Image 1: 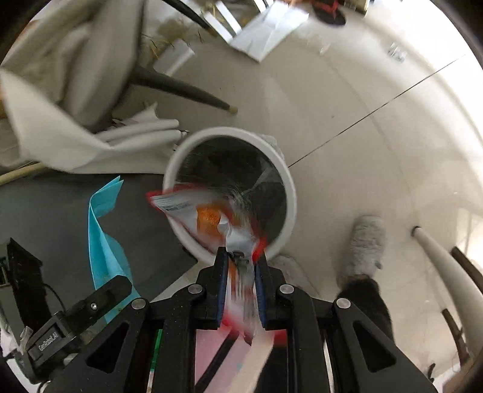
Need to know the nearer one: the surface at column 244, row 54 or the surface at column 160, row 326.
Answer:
the surface at column 160, row 326
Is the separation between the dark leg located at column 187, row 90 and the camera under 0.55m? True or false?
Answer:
true
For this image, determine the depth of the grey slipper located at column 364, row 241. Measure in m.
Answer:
0.44m
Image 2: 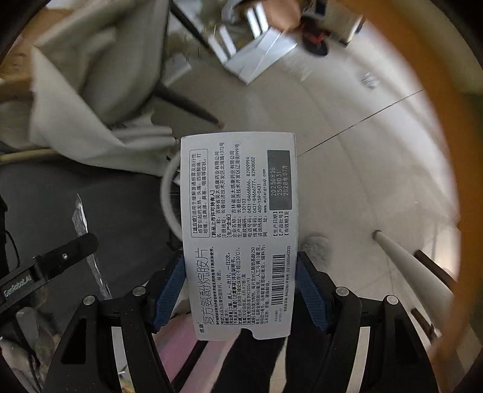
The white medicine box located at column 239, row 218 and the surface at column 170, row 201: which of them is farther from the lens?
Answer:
the surface at column 170, row 201
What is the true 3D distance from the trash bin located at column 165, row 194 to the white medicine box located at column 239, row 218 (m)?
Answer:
0.37m
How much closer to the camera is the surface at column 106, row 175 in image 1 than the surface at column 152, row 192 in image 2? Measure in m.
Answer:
0.22m
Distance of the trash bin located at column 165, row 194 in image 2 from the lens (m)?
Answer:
0.43m
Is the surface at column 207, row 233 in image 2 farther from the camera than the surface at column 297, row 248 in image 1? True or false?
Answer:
false
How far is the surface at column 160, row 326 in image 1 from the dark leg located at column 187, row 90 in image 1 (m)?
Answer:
0.37m
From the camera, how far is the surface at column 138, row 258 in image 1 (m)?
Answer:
0.42m
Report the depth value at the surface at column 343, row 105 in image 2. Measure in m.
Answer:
0.51m
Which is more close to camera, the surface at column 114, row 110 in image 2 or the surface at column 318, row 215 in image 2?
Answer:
the surface at column 114, row 110 in image 2
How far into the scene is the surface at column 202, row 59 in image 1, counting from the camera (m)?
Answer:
0.51m
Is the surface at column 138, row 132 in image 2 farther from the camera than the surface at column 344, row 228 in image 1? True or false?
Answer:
false
